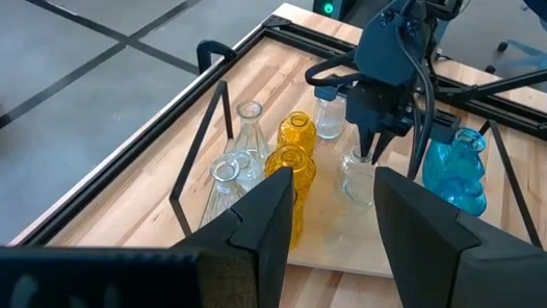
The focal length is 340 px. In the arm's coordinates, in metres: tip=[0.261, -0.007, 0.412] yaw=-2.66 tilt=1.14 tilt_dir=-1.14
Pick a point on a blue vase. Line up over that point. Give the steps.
Blue vase: pixel (454, 171)
Spot straight below the gripper: below the picture
Gap right in the picture ≈ 0.237 m
Gap up in the picture ≈ 0.234 m
Picture right, in the arm's axes = (cos(yaw), sin(yaw)) = (cos(-2.66), sin(-2.66)) = (-0.886, -0.463)
Picture up, in the arm's axes = (-sin(yaw), cos(yaw)) = (0.463, -0.886)
Move = gap right × picture right + gap up × picture up = 0.237 × (-0.886, -0.463) + 0.234 × (0.463, -0.886) = (-0.102, -0.317) m
Goal = tip + move = (0.261, -0.007) + (-0.102, -0.317) = (0.159, -0.324) m
Length of the move = √((-0.102)² + (-0.317)²) = 0.333 m
Lined up before moving (within 0.02 m)? 0.333 ≥ 0.02, so no
